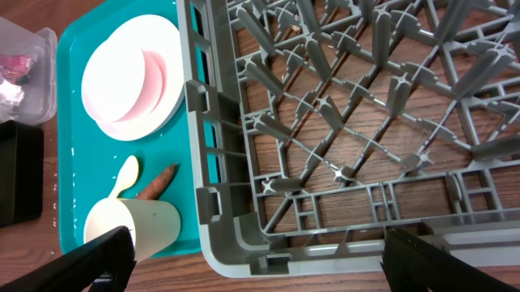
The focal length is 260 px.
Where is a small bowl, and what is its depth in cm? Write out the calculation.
Position in the image: (122, 83)
Edge pixels: (122, 42), (122, 120)
Apparent span = 120 − 42 = 78 px
Real span ≈ 10.2 cm
Depth = focal length × real span ÷ apparent span = 260 × 10.2 ÷ 78 = 34.0 cm
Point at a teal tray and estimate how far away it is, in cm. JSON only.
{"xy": [93, 155], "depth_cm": 42.2}
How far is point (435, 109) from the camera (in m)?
0.237
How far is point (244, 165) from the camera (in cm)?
28.7
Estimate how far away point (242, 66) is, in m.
0.320
